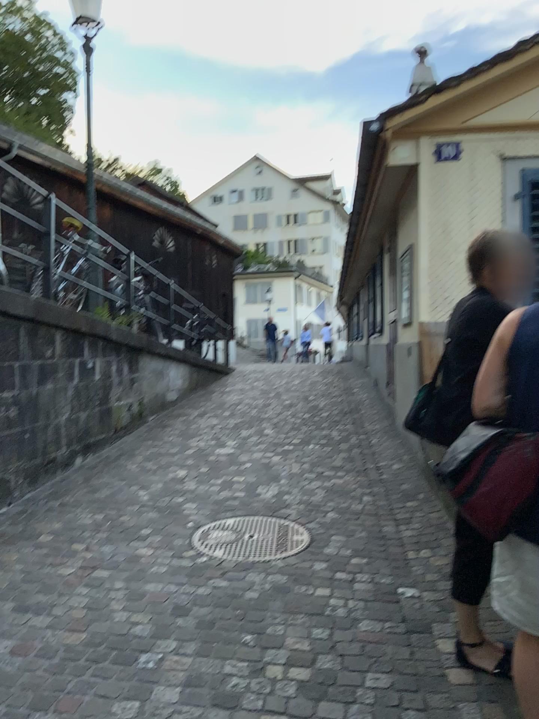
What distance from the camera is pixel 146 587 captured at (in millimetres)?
3002

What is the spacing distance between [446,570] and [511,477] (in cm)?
186

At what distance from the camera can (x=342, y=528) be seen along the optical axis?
12.7 ft

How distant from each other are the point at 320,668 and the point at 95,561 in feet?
5.01

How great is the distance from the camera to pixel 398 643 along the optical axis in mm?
2500

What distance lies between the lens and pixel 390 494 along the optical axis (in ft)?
14.9

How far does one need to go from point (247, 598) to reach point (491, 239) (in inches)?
78.0

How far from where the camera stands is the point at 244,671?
2.30 m

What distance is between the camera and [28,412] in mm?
4613

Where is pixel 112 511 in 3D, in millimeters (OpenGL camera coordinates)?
(-1088, -1112, -4160)

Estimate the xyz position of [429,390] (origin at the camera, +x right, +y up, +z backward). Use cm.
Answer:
(63, -15, -234)

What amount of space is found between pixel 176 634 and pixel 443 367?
1590mm

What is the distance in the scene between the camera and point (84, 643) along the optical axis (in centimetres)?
248

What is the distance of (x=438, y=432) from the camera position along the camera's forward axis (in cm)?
237

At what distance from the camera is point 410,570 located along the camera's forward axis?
323cm

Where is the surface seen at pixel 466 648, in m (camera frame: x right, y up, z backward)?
(0.77, -1.16, -2.33)

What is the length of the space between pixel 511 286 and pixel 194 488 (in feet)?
10.4
